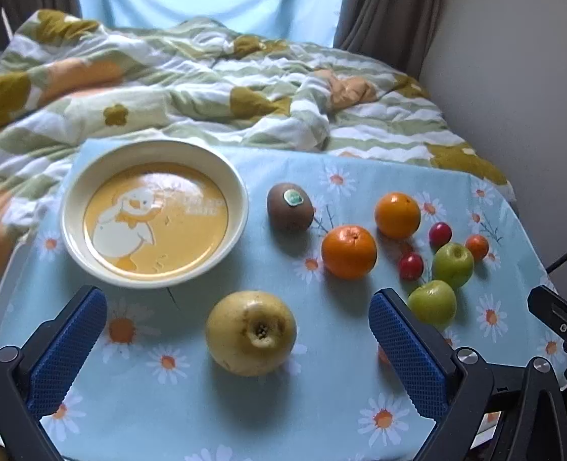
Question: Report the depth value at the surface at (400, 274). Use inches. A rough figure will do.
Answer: 13 in

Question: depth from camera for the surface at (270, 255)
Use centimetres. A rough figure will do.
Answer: 32 cm

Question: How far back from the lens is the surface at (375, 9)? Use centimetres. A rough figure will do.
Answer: 112 cm

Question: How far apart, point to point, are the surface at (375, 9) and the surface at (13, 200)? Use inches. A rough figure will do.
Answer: 60 in

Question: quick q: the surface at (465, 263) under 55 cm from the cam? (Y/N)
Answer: Y

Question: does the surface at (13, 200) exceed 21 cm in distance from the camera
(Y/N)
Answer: Y

